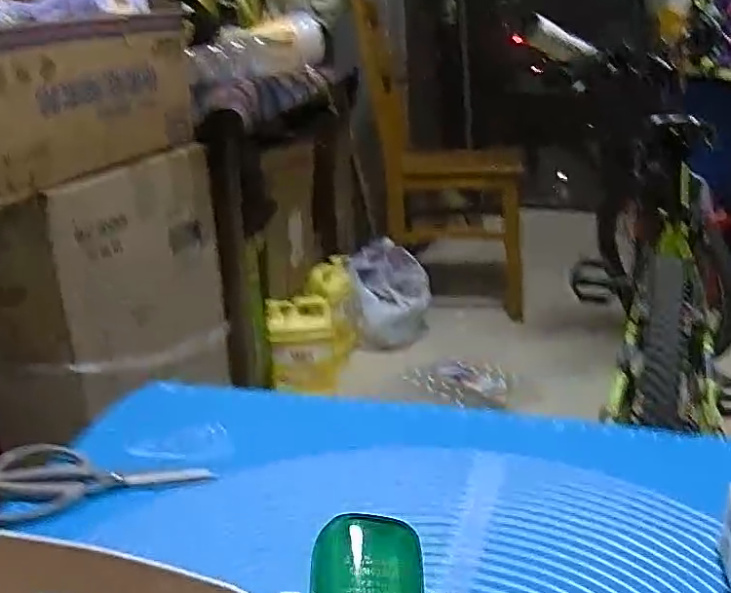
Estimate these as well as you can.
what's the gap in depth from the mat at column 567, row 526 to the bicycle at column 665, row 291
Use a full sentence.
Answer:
From the viewpoint, the bicycle at column 665, row 291 is farther than the mat at column 567, row 526 by approximately 38.0 centimetres.
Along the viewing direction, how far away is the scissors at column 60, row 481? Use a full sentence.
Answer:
The scissors at column 60, row 481 sit 53.0 centimetres from the camera.
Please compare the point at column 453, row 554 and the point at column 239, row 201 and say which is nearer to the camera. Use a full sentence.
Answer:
Looking at the point at column 453, row 554 and the point at column 239, row 201, the camera sits closer to the point at column 453, row 554.
